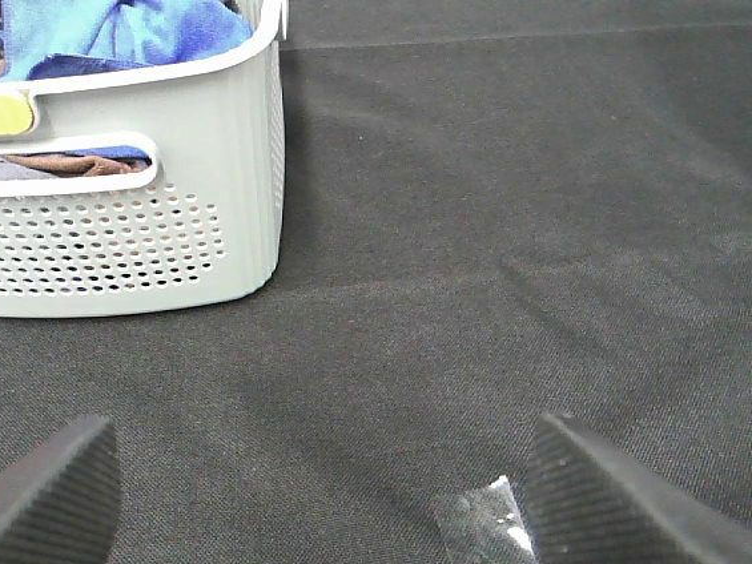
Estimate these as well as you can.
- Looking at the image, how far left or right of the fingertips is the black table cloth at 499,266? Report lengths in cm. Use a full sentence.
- The side-to-side move that centers the gripper on the black table cloth at 499,266 is 13.6 cm right.
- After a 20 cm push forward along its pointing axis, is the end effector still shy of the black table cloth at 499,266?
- Yes.
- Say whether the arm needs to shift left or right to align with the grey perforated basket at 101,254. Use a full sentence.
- Relative to the end effector, the grey perforated basket at 101,254 falls on the left.
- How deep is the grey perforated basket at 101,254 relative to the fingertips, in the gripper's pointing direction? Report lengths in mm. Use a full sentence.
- Only counting the approach direction, the grey perforated basket at 101,254 is forward of the fingertip plane by 292 mm.
